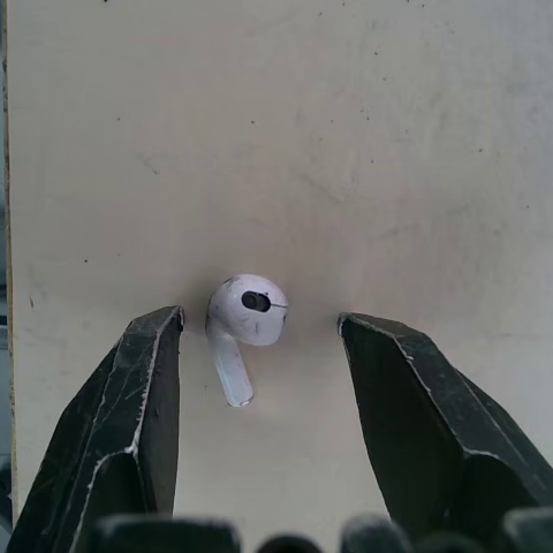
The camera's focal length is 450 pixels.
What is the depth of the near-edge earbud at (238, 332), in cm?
10.1
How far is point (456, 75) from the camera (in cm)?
8.8
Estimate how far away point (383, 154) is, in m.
0.091
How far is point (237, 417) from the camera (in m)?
0.102
